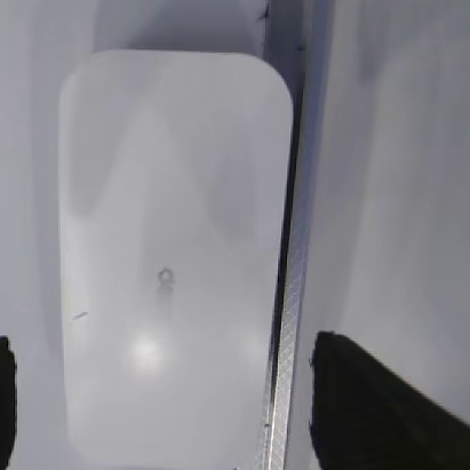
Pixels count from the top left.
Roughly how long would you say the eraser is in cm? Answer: approx. 13.4 cm
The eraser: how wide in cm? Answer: approx. 6.4 cm
